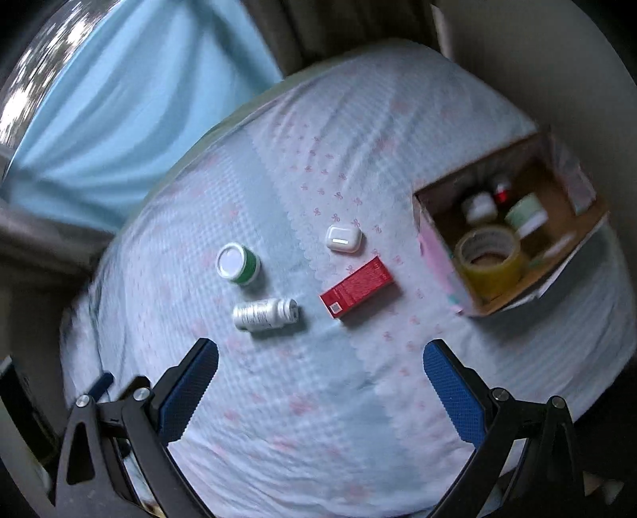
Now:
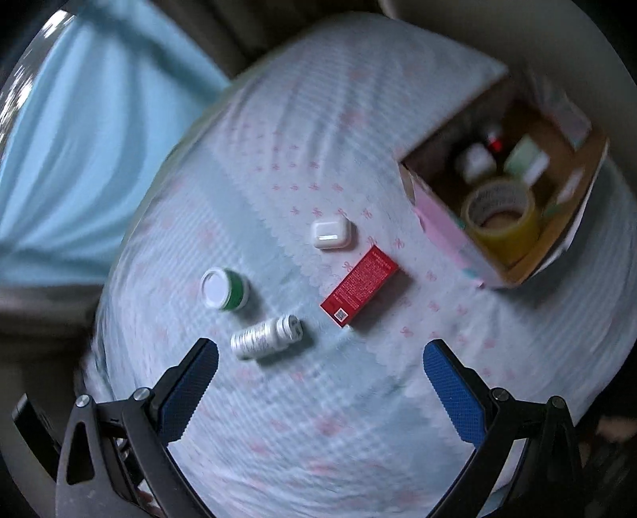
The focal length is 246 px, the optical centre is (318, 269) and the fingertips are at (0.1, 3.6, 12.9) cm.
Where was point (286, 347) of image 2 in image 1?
[281, 326]
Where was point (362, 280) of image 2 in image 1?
[360, 283]
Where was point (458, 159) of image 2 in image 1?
[465, 201]
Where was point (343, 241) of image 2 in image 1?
[352, 247]
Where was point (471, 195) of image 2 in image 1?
[468, 234]
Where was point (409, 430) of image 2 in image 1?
[371, 425]
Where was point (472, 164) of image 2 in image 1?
[476, 208]
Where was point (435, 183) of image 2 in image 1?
[438, 218]
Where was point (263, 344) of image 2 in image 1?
[262, 319]
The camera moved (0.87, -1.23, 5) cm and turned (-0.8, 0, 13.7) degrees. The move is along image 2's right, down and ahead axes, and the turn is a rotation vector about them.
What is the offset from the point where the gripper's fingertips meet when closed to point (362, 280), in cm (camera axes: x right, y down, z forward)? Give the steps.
In image 1: (360, 283)
Lens distortion: small
Without the rotation = (360, 283) rotated by (0.8, 0, -13.7) degrees = (362, 269)
Disparity in y = 269 − 280 = -11 px
Pixels from centre = 269 − 269 = 0 px
Depth = (focal length × move down − pixels from centre × move ahead) / disparity = (246 × (-1.23) − 0 × 5) / (-11) = (-302.58 − 0) / (-11) = -302.58 / (-11) = 27.5 cm
Right of the camera = (x − centre x) × depth / focal length = (362 − 318) × 27.5 / 246 = 4.9 cm
Down from the camera = (y − centre y) × depth / focal length = (280 − 269) × 27.5 / 246 = 1.2 cm
Offset = (right, down, depth) − fingertips = (4.9, 1.2, 27.5) − (0.1, 3.6, 12.9) = (4.8, -2.4, 14.6) cm
Would closing now pinch that exact spot? no
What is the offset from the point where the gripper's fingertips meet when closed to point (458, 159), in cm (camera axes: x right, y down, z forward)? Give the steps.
In image 1: (465, 201)
Lens distortion: too large to triangulate
Depth by eye ≈ 24.4 cm
Right of the camera ≈ 17.2 cm
Down from the camera ≈ -13.5 cm
Offset = (right, down, depth) − fingertips = (17.2, -13.5, 24.4) − (0.1, 3.6, 12.9) = (17.1, -17.1, 11.5) cm
Would closing now pinch that exact spot? no
